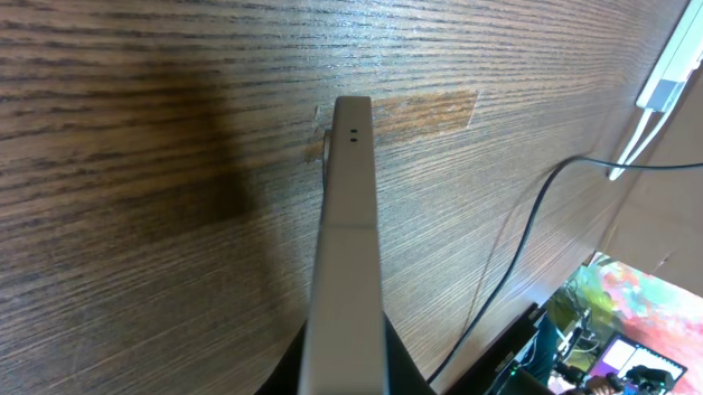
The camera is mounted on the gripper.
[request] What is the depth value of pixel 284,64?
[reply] That's 9.0cm.
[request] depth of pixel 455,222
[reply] Close to 20.5cm.
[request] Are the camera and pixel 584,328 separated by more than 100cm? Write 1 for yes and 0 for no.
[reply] 1
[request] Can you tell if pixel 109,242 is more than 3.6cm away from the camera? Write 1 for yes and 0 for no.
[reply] 1
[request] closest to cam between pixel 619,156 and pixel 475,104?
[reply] Pixel 475,104 is closer to the camera.
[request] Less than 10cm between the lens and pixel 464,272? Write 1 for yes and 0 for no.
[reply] 0
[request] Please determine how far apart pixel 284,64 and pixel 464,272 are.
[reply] 21.0cm or so.
